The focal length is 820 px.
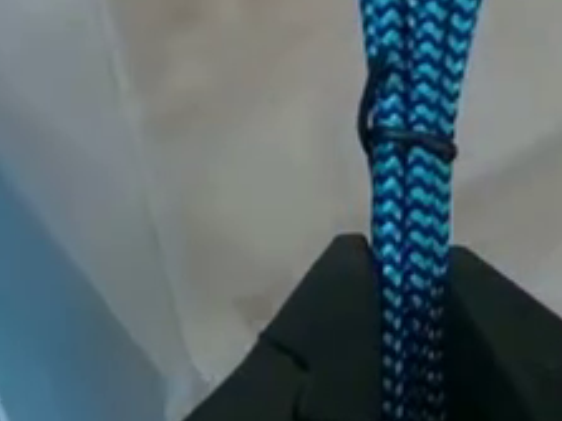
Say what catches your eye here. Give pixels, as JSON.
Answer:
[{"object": "small black tie", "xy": [429, 142]}]

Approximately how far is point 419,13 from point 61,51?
115 millimetres

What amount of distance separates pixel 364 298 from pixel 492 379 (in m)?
0.018

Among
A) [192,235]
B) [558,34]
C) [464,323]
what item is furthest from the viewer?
[192,235]

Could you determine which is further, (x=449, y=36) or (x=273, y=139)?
(x=273, y=139)

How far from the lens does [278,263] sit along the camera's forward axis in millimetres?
206

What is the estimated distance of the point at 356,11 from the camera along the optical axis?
0.587 ft

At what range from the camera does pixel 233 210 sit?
20.1 cm

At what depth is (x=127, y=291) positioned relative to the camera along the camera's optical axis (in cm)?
21.1

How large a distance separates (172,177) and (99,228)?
2.3 centimetres

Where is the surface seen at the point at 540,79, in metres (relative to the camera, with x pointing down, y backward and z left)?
(-0.031, -0.185, -0.061)

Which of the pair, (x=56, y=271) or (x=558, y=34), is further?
(x=56, y=271)

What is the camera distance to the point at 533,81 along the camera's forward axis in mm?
185

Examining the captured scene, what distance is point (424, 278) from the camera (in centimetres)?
9.4

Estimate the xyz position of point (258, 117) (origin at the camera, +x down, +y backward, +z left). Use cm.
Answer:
(-2.2, -19.1, 0.5)

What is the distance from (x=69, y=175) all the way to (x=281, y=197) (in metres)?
0.051

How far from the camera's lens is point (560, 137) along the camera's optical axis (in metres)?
0.191

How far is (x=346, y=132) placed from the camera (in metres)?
0.192
